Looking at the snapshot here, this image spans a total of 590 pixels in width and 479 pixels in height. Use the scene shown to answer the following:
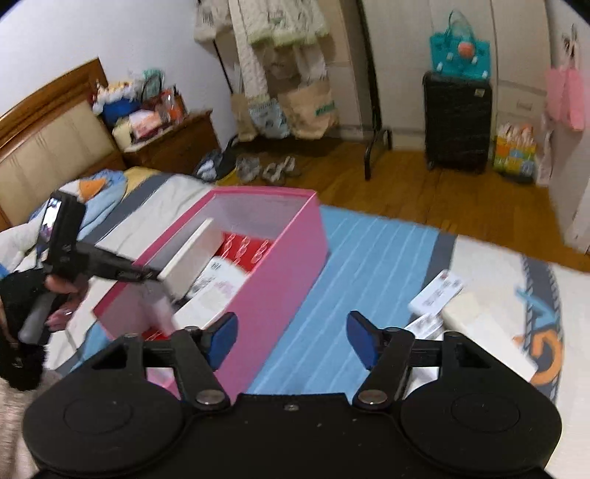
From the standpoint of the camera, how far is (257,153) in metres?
1.786

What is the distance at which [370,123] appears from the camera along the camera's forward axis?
160.4 centimetres

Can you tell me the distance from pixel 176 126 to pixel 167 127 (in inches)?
1.77

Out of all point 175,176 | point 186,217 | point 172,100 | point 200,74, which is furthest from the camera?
point 200,74

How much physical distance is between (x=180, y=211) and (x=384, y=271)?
1.641 ft

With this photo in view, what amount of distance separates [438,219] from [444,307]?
899 mm

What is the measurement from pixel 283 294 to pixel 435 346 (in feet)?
0.790

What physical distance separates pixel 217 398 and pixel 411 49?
1583mm

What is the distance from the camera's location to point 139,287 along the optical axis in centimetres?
35.3

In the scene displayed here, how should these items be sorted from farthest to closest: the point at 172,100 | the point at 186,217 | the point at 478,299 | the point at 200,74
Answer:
the point at 200,74, the point at 172,100, the point at 186,217, the point at 478,299

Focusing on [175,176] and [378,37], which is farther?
[378,37]

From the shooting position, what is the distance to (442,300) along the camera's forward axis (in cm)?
29.9

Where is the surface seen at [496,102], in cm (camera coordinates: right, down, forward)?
(106.7, -80.4, 99.4)

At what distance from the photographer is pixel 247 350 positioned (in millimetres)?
270

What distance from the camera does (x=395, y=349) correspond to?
79 mm

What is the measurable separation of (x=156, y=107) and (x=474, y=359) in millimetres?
1457

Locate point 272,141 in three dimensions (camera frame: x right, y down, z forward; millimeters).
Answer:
(-160, -828, 1894)

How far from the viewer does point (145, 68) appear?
108.5 cm

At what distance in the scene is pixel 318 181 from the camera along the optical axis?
1.416 m

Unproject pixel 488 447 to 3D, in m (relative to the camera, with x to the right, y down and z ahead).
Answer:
(0.038, 0.038, 0.033)

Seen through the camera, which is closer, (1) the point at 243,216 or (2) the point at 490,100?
(1) the point at 243,216

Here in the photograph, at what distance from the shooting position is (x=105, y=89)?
2.814ft

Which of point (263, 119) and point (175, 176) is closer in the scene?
point (175, 176)
